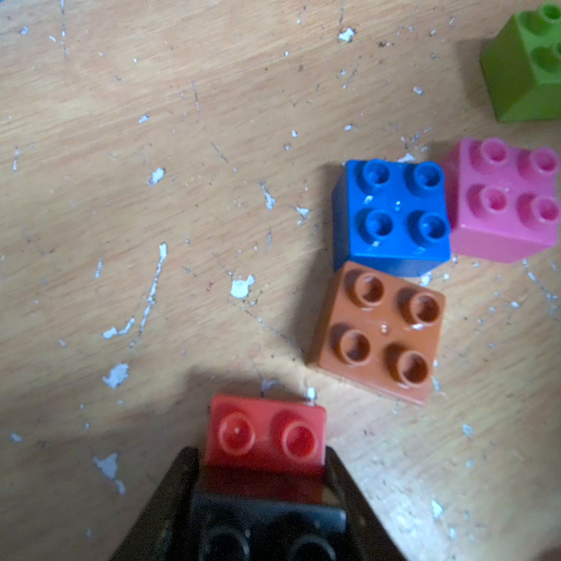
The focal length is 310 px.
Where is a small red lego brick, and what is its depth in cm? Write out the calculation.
Position in the image: (263, 435)
Edge pixels: (209, 429), (324, 440)
Size in pixels = √((324 − 209)² + (440 − 429)²) = 116 px
Physical size ≈ 3.1 cm
Depth = focal length × physical size ÷ size in pixels = 310 × 3.1 ÷ 116 = 8.3 cm
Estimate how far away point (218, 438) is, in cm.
8.4
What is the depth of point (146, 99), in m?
0.126
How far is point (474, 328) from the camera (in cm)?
11.0
